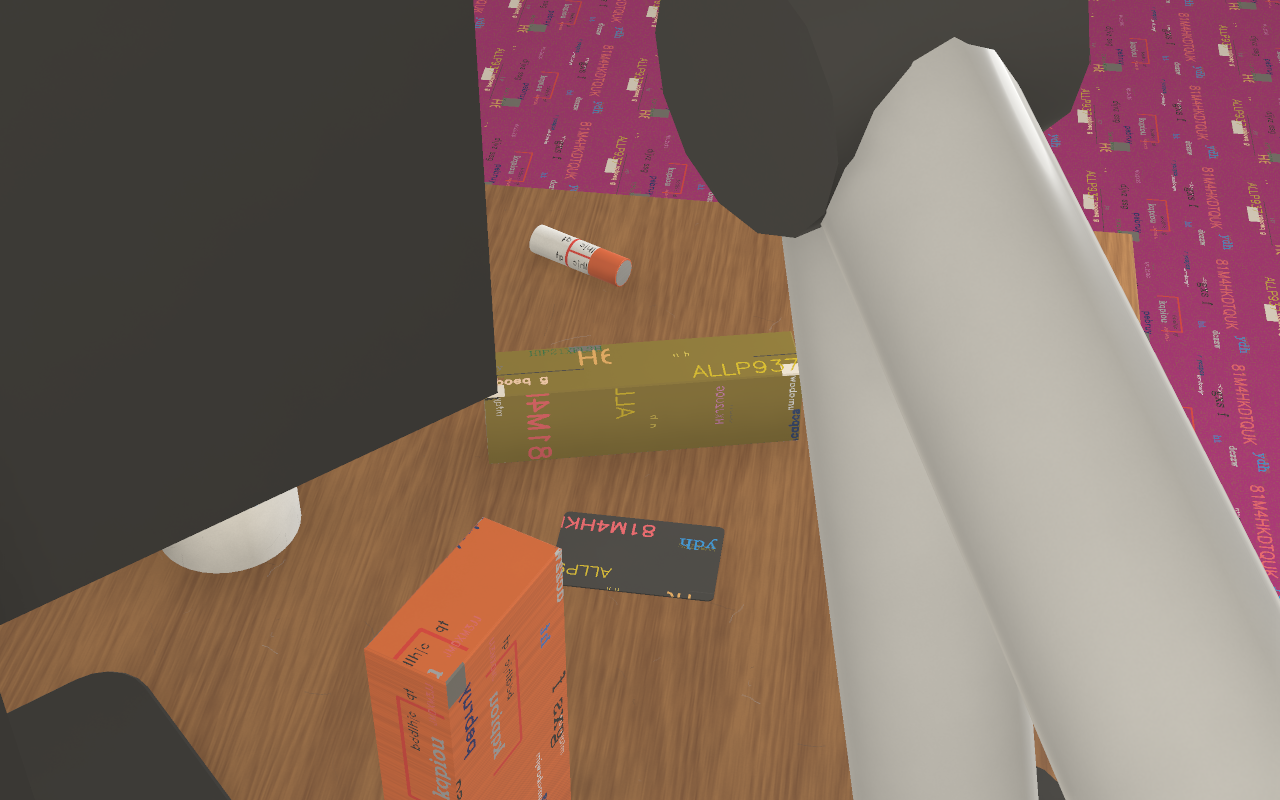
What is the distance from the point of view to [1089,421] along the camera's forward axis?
45.1 cm

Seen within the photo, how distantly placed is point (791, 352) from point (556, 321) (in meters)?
0.168

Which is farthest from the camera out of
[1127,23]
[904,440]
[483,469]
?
[1127,23]

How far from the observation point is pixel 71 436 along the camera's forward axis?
2.436 feet

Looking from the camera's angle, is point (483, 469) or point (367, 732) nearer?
point (367, 732)

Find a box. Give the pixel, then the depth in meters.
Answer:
(644, 397), 1.047 meters

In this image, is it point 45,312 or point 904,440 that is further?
point 45,312

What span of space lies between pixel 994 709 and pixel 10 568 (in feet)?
1.267

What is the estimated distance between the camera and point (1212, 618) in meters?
0.427

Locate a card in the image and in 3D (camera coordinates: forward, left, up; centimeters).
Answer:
[640, 556], at (101.1, 0.0, -8.1)

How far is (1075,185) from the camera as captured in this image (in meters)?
2.725

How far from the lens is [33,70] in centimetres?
65.1

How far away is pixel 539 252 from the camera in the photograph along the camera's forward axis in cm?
120.5

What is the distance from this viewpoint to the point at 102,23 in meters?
0.658

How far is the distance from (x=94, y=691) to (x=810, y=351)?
19.57 inches

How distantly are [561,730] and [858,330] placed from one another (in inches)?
13.16

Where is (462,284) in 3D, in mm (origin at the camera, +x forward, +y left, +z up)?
(829, 76, 49)

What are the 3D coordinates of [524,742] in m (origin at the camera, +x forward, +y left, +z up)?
(0.798, 0.047, -0.141)

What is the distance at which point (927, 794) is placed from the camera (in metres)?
0.630
